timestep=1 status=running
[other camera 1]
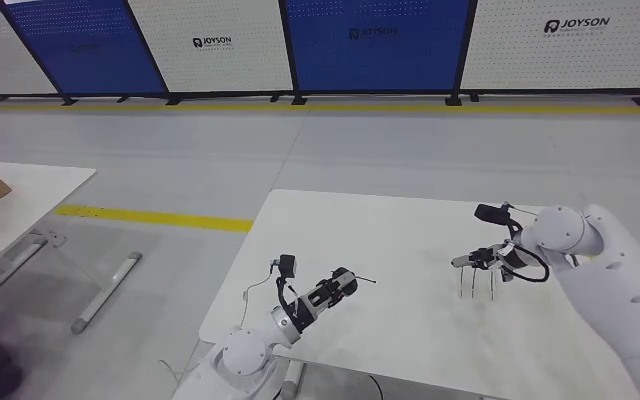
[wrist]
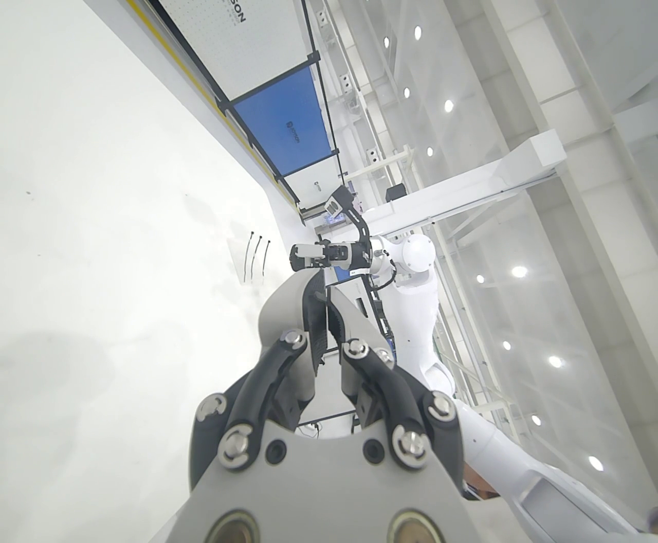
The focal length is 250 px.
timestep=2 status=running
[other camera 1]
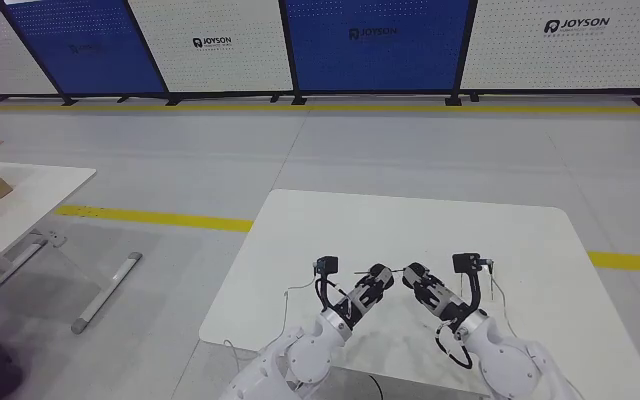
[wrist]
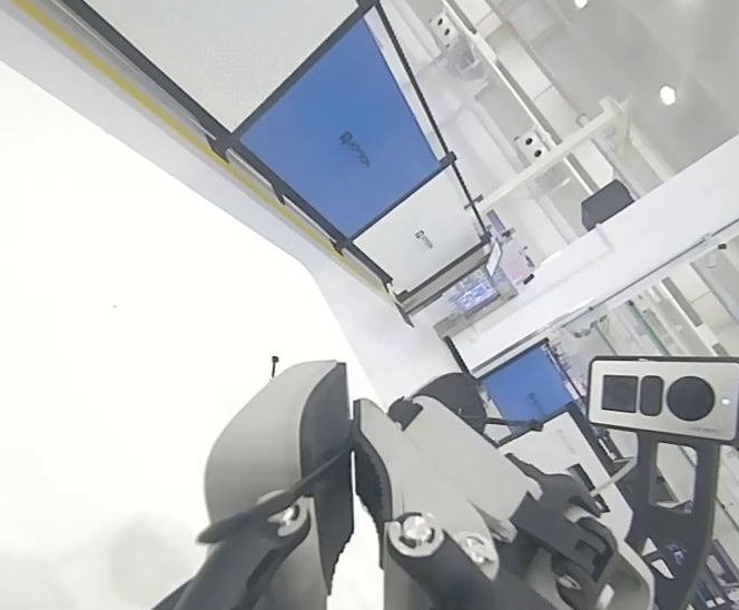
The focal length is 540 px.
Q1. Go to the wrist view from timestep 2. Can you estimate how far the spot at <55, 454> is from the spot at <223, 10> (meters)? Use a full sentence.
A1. The straight-line distance between the spot at <223, 10> and the spot at <55, 454> is 2.18 metres.

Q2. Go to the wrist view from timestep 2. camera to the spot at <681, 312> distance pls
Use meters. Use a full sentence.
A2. The camera is separated from the spot at <681, 312> by 4.73 metres.

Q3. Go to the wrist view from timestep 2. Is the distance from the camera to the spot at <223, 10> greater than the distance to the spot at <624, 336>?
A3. no

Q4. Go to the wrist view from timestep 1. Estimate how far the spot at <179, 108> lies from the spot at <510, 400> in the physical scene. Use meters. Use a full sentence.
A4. The distance separating the spot at <510, 400> and the spot at <179, 108> is roughly 5.48 metres.

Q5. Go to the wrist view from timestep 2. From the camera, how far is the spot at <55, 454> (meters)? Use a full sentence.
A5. The spot at <55, 454> appears at a camera distance of 0.23 metres.

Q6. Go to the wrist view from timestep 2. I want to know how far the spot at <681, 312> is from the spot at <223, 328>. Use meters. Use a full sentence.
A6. Taking depth into account, the spot at <681, 312> and the spot at <223, 328> are 5.18 metres apart.

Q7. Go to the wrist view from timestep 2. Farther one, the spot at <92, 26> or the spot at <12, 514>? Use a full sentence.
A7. Between the spot at <92, 26> and the spot at <12, 514>, the object deeper in the scene is the spot at <92, 26>.

